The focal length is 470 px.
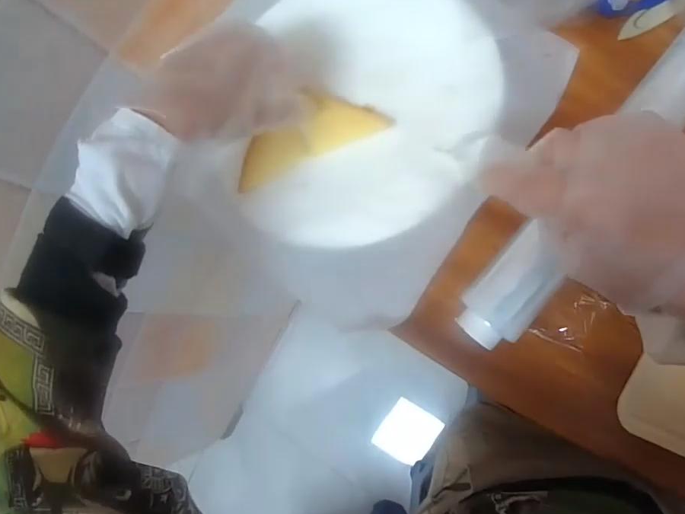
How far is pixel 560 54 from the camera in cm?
32.6

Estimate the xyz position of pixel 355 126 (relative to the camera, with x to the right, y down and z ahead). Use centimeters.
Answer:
(0.8, -10.6, 37.5)

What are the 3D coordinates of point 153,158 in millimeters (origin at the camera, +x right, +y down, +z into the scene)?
(-105, -50, 235)

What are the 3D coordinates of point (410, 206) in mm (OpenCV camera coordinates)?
(50, -37, 343)

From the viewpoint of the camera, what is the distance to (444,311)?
0.355m

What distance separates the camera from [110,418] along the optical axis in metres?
0.659

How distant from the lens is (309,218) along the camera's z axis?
0.373 meters

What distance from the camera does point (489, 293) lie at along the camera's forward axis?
1.013 feet

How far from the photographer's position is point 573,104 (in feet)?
1.136

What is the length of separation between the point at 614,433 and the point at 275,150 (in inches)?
14.38

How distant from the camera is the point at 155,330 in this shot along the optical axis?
68.6 cm

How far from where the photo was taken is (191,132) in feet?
0.824

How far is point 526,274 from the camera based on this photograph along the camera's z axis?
0.985ft
